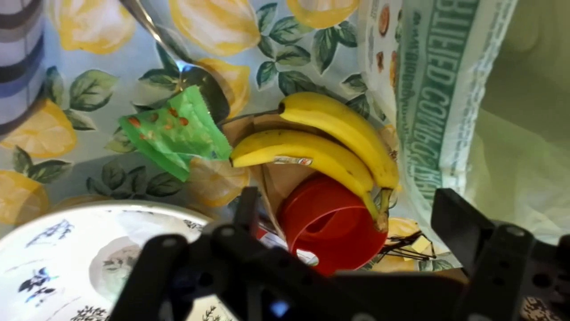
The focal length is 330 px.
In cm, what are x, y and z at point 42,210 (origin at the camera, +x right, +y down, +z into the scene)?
(-28.6, 5.8, 38.3)

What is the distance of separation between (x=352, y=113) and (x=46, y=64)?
304 millimetres

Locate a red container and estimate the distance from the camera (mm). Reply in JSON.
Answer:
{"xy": [333, 222], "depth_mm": 446}

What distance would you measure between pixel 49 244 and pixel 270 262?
40.1 centimetres

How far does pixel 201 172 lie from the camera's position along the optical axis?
1.246 ft

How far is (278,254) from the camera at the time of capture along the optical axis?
0.313 feet

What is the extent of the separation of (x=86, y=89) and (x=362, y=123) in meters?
0.285

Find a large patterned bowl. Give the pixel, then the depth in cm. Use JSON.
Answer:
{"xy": [67, 263], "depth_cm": 41.0}

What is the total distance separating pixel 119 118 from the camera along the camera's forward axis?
314mm

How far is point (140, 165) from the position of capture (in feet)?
1.227

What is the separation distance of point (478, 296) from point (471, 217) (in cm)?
5.9

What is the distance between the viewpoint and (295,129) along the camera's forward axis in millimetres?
374

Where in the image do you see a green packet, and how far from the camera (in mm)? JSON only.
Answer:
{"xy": [177, 133], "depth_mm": 328}

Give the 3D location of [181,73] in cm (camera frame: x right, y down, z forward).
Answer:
(-10.3, -8.6, 32.1)

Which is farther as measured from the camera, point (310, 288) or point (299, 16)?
point (299, 16)

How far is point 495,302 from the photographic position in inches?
2.97

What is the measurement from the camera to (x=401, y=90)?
17.3 cm

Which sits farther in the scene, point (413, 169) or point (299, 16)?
point (299, 16)

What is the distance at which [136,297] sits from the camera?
85 mm

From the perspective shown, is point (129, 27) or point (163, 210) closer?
point (129, 27)
